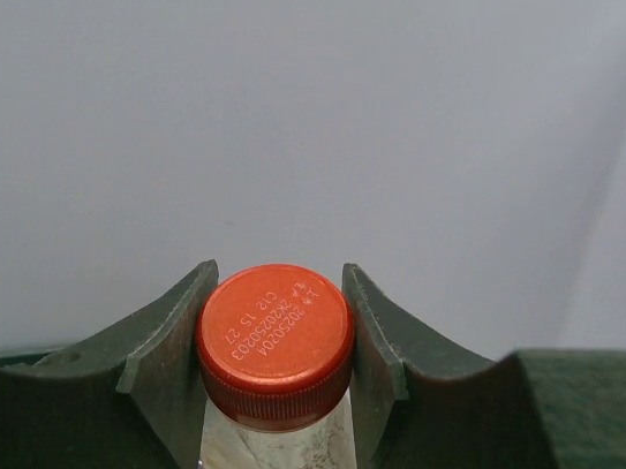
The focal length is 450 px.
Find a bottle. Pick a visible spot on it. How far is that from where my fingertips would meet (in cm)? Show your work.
Where the fingertips would meet: pixel (280, 273), depth: about 14.9 cm
Bottle: pixel (276, 325), depth: about 10.7 cm
Ahead = object depth - fingertip depth = 10.7 - 14.9 = -4.2 cm
Right of the fingertips: about 0.1 cm
Down from the fingertips: about 0.7 cm
Distance = sqrt(ahead^2 + right^2 + down^2) = sqrt((-4.2)^2 + 0.1^2 + 0.7^2) = 4.3 cm
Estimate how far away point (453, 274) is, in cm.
68.9
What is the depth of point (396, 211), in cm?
61.6
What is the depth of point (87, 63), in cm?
43.5
